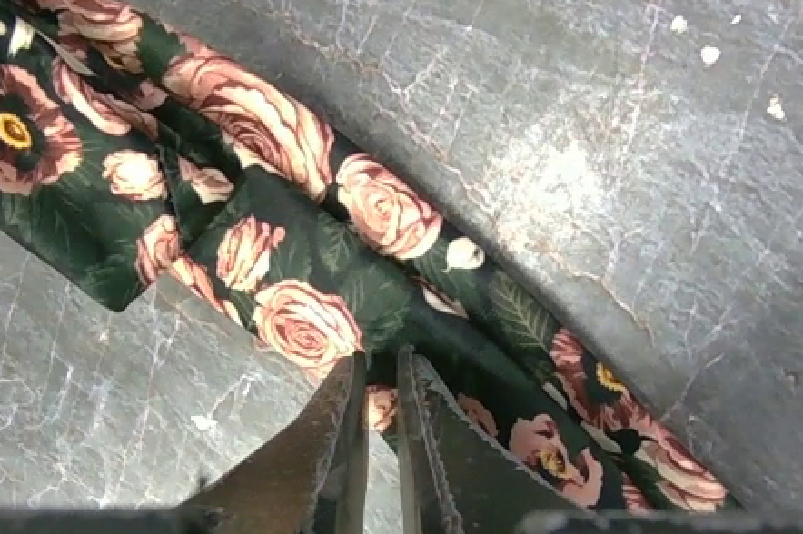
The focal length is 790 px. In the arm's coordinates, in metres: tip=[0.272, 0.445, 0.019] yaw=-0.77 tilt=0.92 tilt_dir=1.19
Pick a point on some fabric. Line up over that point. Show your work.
Fabric: pixel (151, 168)
Spot straight below the gripper: (381, 372)
Gap right in the image ~ -0.035 m
Gap up in the image ~ 0.039 m
Image right, in the arm's axes = (cos(yaw), sin(yaw)) = (cos(-0.77), sin(-0.77)) = (0.718, -0.696)
Image up, in the arm's axes = (-sin(yaw), cos(yaw)) = (0.696, 0.718)
Move = gap right * image right + gap up * image up = -0.035 * (0.718, -0.696) + 0.039 * (0.696, 0.718) = (0.002, 0.052) m
New position = tip + move = (0.272, 0.445) + (0.002, 0.052) = (0.274, 0.497) m
Distance to move = sqrt(0.002**2 + 0.052**2) = 0.052 m
Already lined up (within 0.02 m)? 0.052 >= 0.02, so no
